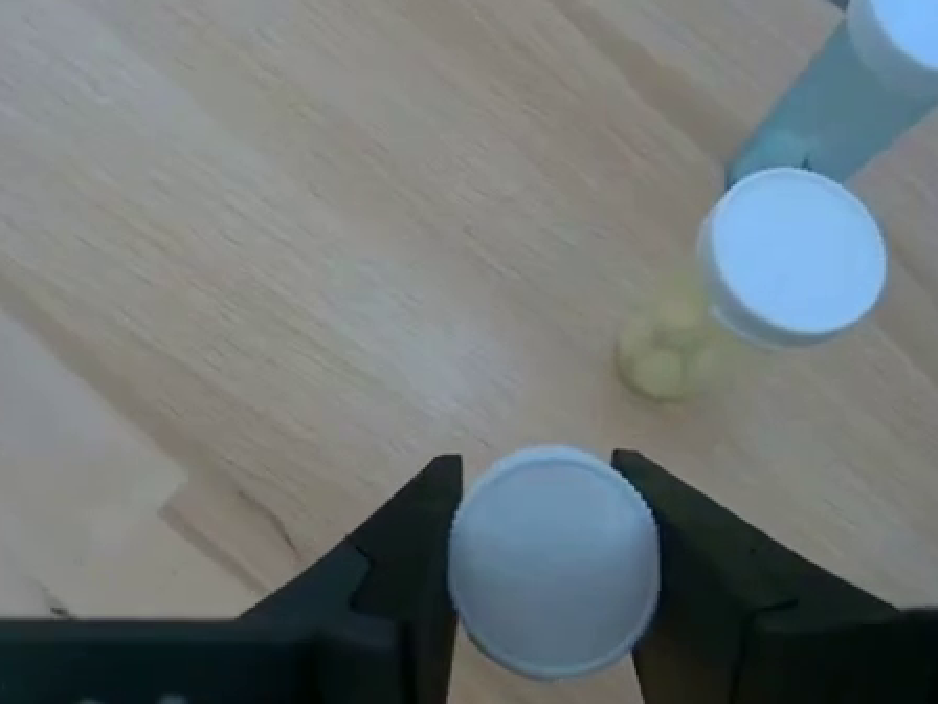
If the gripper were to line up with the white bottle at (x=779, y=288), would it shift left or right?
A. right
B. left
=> A
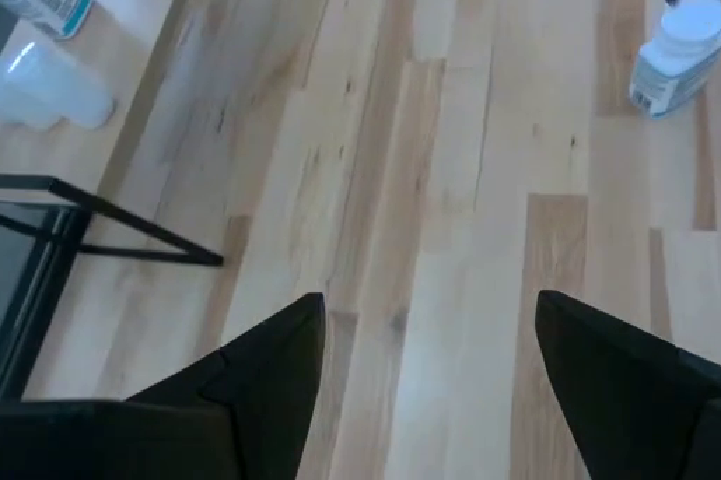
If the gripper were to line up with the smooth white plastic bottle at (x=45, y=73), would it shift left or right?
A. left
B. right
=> A
